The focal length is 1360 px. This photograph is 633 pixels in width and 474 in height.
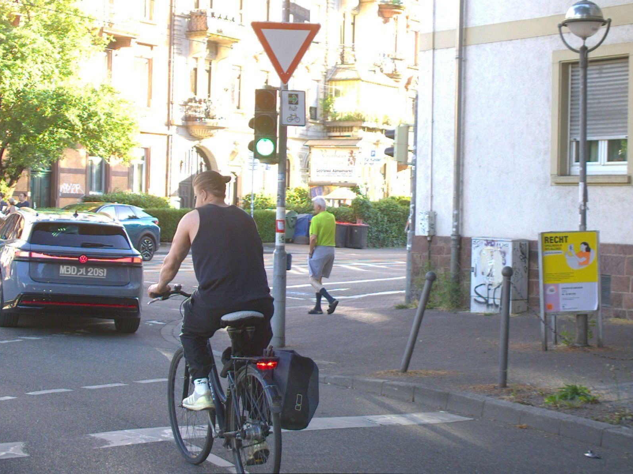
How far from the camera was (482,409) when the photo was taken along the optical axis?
36.1 ft

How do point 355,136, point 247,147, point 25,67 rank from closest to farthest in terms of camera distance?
point 25,67 → point 247,147 → point 355,136

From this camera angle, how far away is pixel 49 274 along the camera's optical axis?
16527mm

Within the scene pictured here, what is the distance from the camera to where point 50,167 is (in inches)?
1680

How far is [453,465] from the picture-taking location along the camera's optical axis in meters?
8.56

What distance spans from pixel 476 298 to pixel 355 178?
133 ft

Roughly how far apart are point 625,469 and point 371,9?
6243 centimetres

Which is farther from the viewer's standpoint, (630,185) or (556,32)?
(556,32)

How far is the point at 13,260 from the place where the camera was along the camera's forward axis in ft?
55.6

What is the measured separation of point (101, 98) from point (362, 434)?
3415 cm

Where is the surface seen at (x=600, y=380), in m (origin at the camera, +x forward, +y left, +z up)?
(11.86, -2.47, -1.24)

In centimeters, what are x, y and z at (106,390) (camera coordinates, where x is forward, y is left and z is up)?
(1163, 180, -131)

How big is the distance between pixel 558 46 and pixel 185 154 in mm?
39871

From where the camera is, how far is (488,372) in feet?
42.3

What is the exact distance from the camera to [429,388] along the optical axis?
38.5 ft

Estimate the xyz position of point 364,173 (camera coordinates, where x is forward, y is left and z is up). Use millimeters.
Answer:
(59625, -2105, 2798)

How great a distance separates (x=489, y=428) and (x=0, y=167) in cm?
4080

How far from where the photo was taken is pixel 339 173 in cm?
6030

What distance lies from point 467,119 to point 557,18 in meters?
2.17

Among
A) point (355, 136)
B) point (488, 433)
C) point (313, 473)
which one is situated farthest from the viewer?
point (355, 136)

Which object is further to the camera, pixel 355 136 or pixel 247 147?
pixel 355 136

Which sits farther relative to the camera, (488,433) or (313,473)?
(488,433)

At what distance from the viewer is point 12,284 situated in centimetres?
1765
